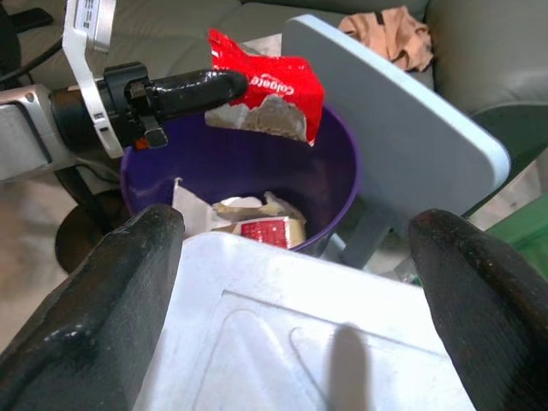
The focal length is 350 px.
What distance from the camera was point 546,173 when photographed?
1.03m

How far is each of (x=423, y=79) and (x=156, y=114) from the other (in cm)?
64.0

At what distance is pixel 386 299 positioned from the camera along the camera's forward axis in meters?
0.14

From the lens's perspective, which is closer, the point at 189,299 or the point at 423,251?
the point at 423,251

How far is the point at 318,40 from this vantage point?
482mm

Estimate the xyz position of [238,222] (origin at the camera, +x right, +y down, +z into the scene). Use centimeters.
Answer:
(-6.1, 3.6, 60.0)

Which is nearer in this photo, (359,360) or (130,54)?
(359,360)

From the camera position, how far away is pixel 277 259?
152 mm

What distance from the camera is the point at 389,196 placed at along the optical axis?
49.0 centimetres

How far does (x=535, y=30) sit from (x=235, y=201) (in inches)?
24.05

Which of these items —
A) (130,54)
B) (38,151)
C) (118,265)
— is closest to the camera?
(118,265)

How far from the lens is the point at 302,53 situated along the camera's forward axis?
0.52m

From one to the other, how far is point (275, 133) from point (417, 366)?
0.24 meters

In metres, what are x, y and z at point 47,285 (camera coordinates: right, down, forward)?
(-0.573, 0.213, 0.878)

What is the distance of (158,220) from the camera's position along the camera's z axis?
8.6 cm

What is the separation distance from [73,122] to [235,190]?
1.336 feet

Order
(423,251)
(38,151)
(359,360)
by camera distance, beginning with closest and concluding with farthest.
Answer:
(423,251) < (359,360) < (38,151)

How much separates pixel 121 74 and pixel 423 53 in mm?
697

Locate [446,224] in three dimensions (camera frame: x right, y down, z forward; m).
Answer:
(0.042, 0.006, 0.084)

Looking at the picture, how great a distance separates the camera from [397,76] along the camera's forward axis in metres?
0.42

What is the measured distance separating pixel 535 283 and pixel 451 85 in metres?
0.69

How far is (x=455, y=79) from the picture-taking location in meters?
0.64

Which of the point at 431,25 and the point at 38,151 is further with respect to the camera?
the point at 431,25
